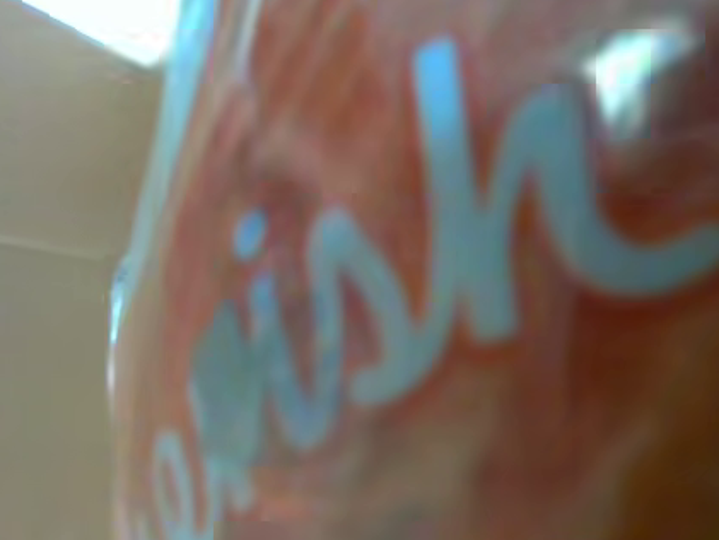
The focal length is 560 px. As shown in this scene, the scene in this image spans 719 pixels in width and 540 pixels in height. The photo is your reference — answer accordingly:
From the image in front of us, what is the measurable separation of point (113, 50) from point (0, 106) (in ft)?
0.444

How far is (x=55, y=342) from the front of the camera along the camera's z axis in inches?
19.60

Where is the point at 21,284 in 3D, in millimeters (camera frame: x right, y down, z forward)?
(-271, 12, 488)

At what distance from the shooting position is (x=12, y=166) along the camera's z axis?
502 mm

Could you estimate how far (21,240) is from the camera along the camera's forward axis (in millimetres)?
496

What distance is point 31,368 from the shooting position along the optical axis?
0.479 meters

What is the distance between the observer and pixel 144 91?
2.032 feet

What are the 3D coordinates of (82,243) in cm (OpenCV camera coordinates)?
(-24.5, -2.3, 53.5)

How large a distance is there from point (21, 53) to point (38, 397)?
0.295m

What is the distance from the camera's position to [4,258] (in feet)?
1.581

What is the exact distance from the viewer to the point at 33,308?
0.491m

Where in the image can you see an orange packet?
(450,316)

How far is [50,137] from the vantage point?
1.743ft
